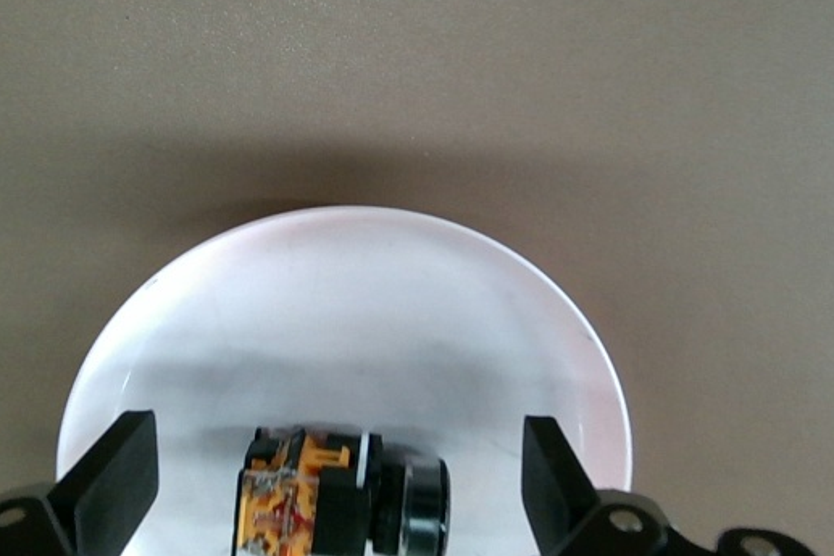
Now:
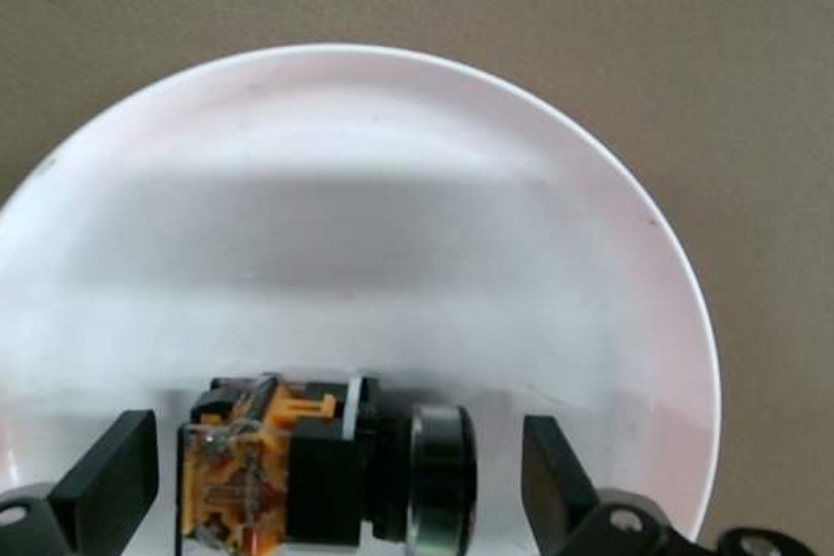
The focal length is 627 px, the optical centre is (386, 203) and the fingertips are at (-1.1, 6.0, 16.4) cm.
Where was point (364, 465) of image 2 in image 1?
[370, 504]
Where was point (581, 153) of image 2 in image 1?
[537, 283]
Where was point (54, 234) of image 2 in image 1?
[152, 328]
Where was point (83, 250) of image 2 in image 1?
[170, 338]
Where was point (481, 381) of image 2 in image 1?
[457, 437]
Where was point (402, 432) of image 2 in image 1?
[398, 478]
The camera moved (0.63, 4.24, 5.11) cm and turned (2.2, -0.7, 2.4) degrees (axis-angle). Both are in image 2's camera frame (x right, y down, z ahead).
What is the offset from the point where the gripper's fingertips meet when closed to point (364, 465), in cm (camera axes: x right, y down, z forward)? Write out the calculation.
In image 1: (370, 504)
Lens distortion: small
Corrected for the turn = (370, 504) rotated by (-2.2, 0.7, -2.4) degrees = (391, 534)
Disparity in y = 534 - 465 = 69 px
Pixels from centre = 534 - 203 = 331 px
Depth = (focal length · move down - pixels from centre · move ahead) / disparity = (627 · 4.24 - 331 · 5.11) / 69 = (2658.48 - 1691.41) / 69 = 967.07 / 69 = 14.0 cm
Right of the camera = (x - centre x) · depth / focal length = (364 - 386) · 14.0 / 627 = -0.5 cm
Down from the camera = (y - centre y) · depth / focal length = (465 - 203) · 14.0 / 627 = 5.9 cm
From the fingertips = (right, down, depth) - fingertips = (-0.5, 5.9, 14.0) - (-1.1, 6.0, 16.4) = (0.6, -0.1, -2.4) cm
Between the fingers? yes
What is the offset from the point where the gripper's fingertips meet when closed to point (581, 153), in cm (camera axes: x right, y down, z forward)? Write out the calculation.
In image 1: (537, 283)
Lens distortion: small
Corrected for the turn = (537, 283) rotated by (-2.2, 0.7, -2.4) degrees = (550, 301)
Disparity in y = 301 - 153 = 148 px
Pixels from centre = 301 - 203 = 98 px
Depth = (focal length · move down - pixels from centre · move ahead) / disparity = (627 · 4.24 - 98 · 5.11) / 148 = (2658.48 - 500.78) / 148 = 2157.7 / 148 = 14.6 cm
Right of the camera = (x - centre x) · depth / focal length = (581 - 386) · 14.6 / 627 = 4.5 cm
Down from the camera = (y - centre y) · depth / focal length = (153 - 203) · 14.6 / 627 = -1.2 cm
From the fingertips = (right, down, depth) - fingertips = (4.5, -1.2, 14.6) - (-1.1, 6.0, 16.4) = (5.6, -7.2, -1.8) cm
Between the fingers? no
